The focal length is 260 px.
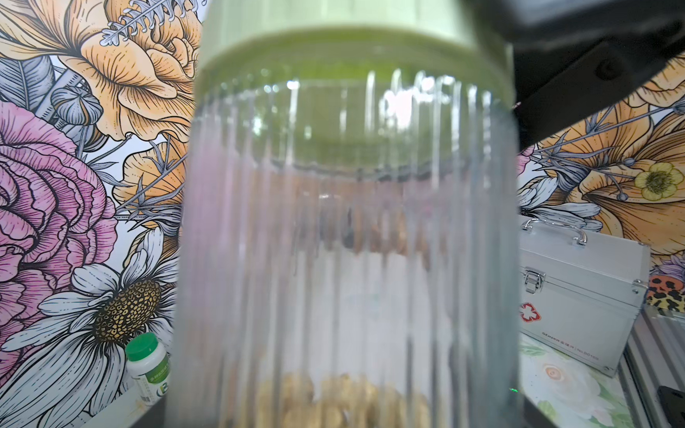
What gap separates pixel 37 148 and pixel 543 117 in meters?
0.551

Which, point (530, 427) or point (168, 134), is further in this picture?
point (168, 134)

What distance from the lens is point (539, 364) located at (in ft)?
1.472

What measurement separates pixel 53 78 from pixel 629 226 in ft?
3.254

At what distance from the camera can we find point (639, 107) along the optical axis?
45.6 centimetres

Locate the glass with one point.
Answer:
(336, 406)

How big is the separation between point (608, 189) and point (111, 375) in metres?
0.971

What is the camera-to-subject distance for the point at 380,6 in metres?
0.048

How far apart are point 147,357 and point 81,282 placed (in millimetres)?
146

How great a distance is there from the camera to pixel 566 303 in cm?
43.9

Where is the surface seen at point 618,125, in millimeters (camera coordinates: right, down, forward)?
(513, -155, 477)

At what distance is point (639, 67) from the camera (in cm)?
8.5

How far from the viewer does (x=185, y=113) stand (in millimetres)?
499

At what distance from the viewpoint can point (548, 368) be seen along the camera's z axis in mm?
440

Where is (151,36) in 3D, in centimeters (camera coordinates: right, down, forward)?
(-32.4, -28.3, 44.2)

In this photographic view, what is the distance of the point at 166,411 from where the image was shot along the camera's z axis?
0.063 meters

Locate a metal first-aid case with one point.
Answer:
[578, 289]

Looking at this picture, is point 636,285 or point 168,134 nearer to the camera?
point 636,285

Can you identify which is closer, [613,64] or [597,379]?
[613,64]
